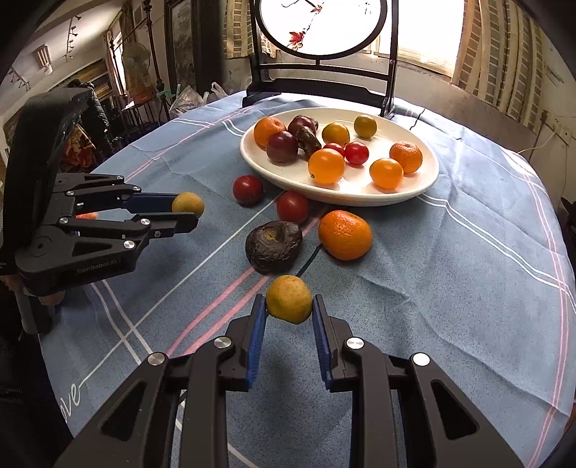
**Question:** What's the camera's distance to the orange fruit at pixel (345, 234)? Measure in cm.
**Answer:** The camera is 15.7 centimeters from the orange fruit at pixel (345, 234).

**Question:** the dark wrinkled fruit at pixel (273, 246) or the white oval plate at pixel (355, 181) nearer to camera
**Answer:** The dark wrinkled fruit is nearer the lens.

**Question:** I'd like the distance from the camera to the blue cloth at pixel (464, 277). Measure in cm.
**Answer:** The depth is 15.5 centimeters.

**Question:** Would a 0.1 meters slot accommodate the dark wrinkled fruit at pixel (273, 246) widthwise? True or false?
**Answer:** true

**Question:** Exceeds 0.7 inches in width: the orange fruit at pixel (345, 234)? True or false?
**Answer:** true

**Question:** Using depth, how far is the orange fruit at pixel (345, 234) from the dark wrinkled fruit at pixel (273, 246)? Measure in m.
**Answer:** Roughly 0.053 meters.

